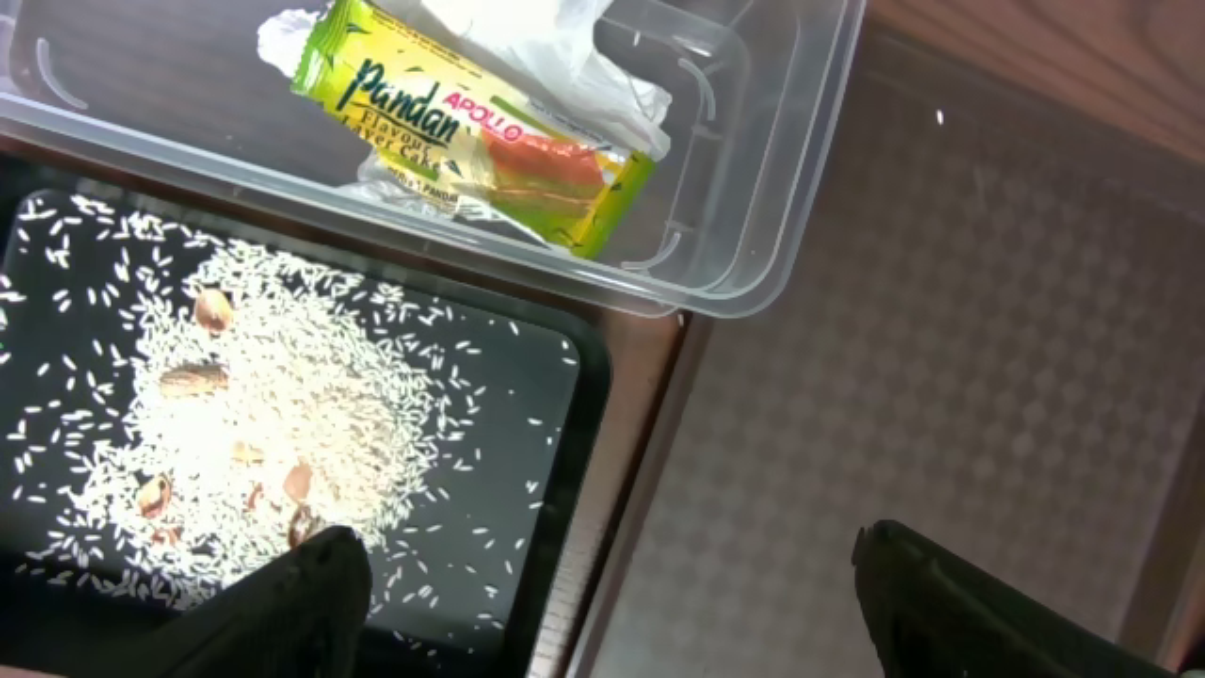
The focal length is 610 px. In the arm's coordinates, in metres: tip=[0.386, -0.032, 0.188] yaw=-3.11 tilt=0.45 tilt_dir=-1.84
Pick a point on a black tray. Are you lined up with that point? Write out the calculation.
Black tray: pixel (543, 400)
Where the gripper would land: (546, 400)
Error right in the picture: about -0.001 m
Error up in the picture: about 0.000 m
Picture right, in the arm's axes = (cos(yaw), sin(yaw)) = (cos(-3.11), sin(-3.11)) = (-1.000, -0.032)
Picture up, in the arm's axes = (-sin(yaw), cos(yaw)) = (0.032, -1.000)
Move = error right * picture right + error up * picture up = -0.001 * (-1.000, -0.032) + 0.000 * (0.032, -1.000) = (0.001, 0.000) m
New position = tip + move = (0.386, -0.032) + (0.001, 0.000) = (0.387, -0.032) m
Length of the move = sqrt(0.001^2 + 0.000^2) = 0.001 m
Lined up (within 0.02 m)? 0.001 < 0.02, so yes
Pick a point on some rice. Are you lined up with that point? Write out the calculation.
Rice: pixel (266, 415)
Where the gripper would land: (546, 400)
Error right in the picture: about -0.124 m
Error up in the picture: about -0.006 m
Picture right, in the arm's axes = (cos(yaw), sin(yaw)) = (cos(-3.11), sin(-3.11)) = (-1.000, -0.032)
Picture up, in the arm's axes = (-sin(yaw), cos(yaw)) = (0.032, -1.000)
Move = error right * picture right + error up * picture up = -0.124 * (-1.000, -0.032) + (-0.006) * (0.032, -1.000) = (0.124, 0.010) m
New position = tip + move = (0.386, -0.032) + (0.124, 0.010) = (0.510, -0.022) m
Length of the move = sqrt(0.124^2 + 0.010^2) = 0.124 m
Lined up (within 0.02 m)? 0.124 >= 0.02, so no
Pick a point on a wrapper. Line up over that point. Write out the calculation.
Wrapper: pixel (473, 132)
Where the gripper would land: (546, 400)
Error right in the picture: about -0.031 m
Error up in the picture: about 0.113 m
Picture right, in the arm's axes = (cos(yaw), sin(yaw)) = (cos(-3.11), sin(-3.11)) = (-1.000, -0.032)
Picture up, in the arm's axes = (-sin(yaw), cos(yaw)) = (0.032, -1.000)
Move = error right * picture right + error up * picture up = -0.031 * (-1.000, -0.032) + 0.113 * (0.032, -1.000) = (0.035, -0.112) m
New position = tip + move = (0.386, -0.032) + (0.035, -0.112) = (0.421, -0.144) m
Length of the move = sqrt(0.035^2 + (-0.112)^2) = 0.117 m
Lined up before the move (within 0.02 m)? 0.117 >= 0.02, so no
